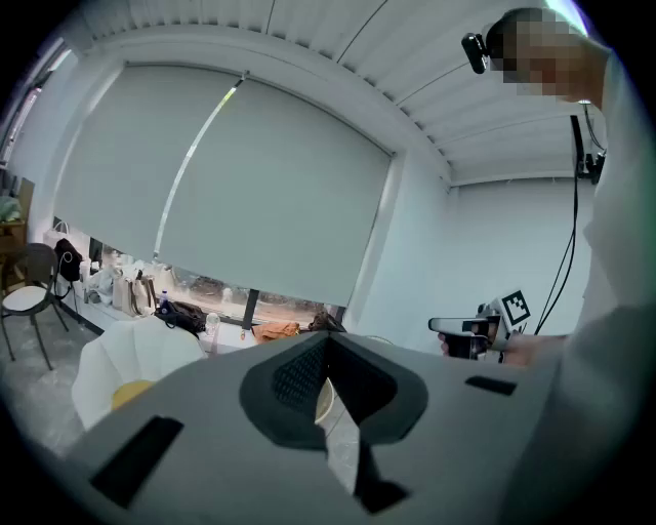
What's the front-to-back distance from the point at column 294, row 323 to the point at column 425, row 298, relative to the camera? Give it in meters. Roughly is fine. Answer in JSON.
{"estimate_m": 0.4}
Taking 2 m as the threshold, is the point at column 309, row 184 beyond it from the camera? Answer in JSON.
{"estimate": false}
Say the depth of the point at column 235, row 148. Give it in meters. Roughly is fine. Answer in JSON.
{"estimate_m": 0.9}
